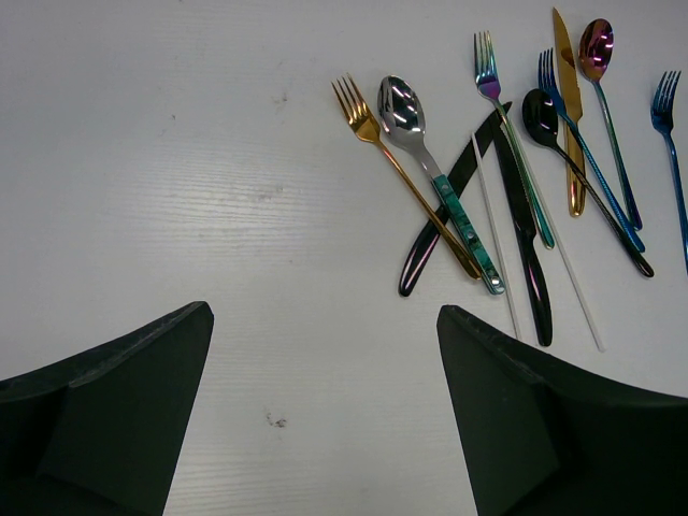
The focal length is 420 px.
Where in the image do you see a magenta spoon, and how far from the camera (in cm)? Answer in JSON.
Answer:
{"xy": [597, 48], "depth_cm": 40.1}

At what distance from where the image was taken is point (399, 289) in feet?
1.17

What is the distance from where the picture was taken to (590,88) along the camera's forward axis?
0.42m

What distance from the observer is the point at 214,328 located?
332 millimetres

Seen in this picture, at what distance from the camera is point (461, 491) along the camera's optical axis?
0.34 m

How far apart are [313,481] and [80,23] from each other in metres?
0.42

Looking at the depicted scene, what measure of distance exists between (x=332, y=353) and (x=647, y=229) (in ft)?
1.08

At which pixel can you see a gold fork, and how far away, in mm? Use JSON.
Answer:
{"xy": [403, 173], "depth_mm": 369}

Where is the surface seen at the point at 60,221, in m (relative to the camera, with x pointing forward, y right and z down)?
(0.326, -0.219, -0.034)

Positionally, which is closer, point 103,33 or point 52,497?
point 52,497

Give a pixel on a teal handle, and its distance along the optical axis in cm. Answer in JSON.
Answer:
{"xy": [460, 221], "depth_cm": 36.0}

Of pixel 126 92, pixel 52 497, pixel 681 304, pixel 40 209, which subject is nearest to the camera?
pixel 52 497

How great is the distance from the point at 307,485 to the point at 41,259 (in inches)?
10.66

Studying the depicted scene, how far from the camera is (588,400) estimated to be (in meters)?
0.06

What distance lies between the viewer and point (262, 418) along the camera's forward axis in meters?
0.33

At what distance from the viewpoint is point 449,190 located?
362mm

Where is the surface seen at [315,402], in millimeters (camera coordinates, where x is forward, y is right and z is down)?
(336, -19, 110)

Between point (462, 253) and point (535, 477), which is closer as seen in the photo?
point (535, 477)

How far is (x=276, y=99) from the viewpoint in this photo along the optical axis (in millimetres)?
365

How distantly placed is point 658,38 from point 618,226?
216 mm
